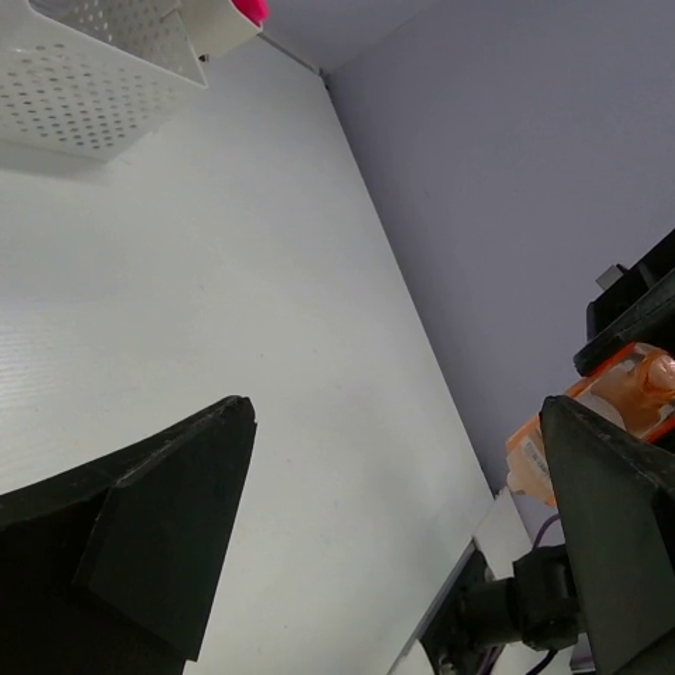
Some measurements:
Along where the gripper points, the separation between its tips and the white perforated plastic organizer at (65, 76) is 218 mm.
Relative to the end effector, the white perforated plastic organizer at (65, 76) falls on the left.
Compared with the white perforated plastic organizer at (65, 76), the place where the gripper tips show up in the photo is lower.
